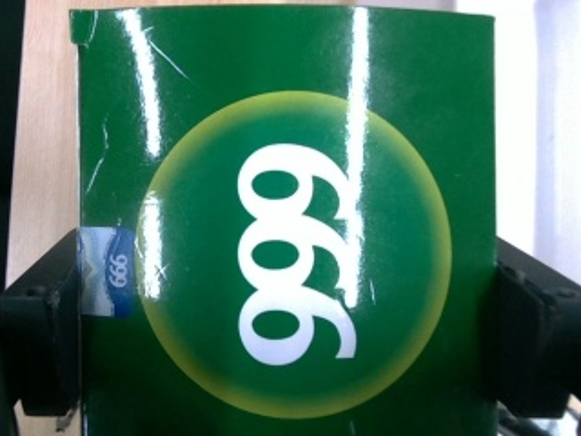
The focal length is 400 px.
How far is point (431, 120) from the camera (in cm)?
7.2
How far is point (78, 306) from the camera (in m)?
0.073
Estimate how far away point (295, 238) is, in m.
0.071
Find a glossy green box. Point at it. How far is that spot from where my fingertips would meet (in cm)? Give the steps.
Where the fingertips would meet: pixel (273, 240), depth ≈ 11.2 cm
Glossy green box: pixel (287, 122), depth ≈ 7.0 cm
Forward = object depth - fingertip depth = 7.0 - 11.2 = -4.2 cm
Right of the fingertips ≈ -0.1 cm
Down from the fingertips ≈ -2.3 cm
Total distance = √(forward² + right² + down²) = √((-4.2)² + (-0.1)² + (-2.3)²) = 4.8 cm
